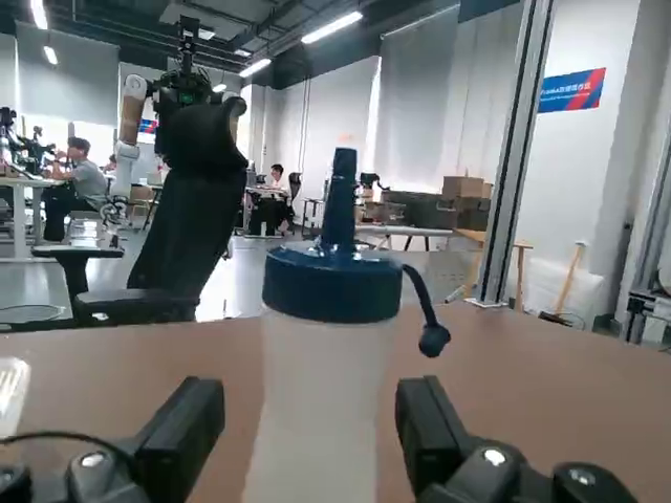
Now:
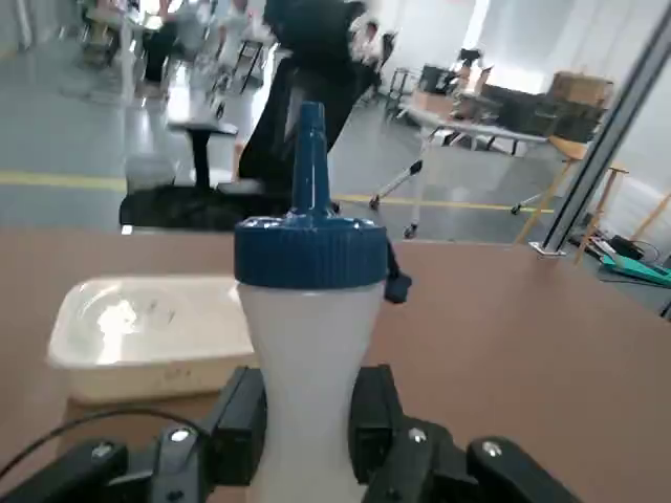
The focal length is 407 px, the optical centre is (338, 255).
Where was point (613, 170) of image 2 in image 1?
[519, 247]
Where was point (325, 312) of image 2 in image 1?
moved
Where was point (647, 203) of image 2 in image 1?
[557, 278]
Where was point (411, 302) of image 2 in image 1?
hidden
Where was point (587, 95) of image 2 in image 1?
[476, 191]
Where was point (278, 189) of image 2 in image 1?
[162, 294]
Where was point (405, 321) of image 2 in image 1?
hidden
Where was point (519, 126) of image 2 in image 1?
[425, 223]
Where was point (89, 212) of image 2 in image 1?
out of view
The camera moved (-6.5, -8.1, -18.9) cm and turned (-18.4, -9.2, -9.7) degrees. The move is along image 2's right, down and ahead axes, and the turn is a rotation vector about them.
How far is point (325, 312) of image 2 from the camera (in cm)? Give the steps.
In image 1: it moved, so can't triangulate
Depth by eye ≈ 10.9 cm
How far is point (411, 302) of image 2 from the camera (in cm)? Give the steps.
In image 1: hidden, so can't triangulate
Depth by eye ≈ 60.6 cm
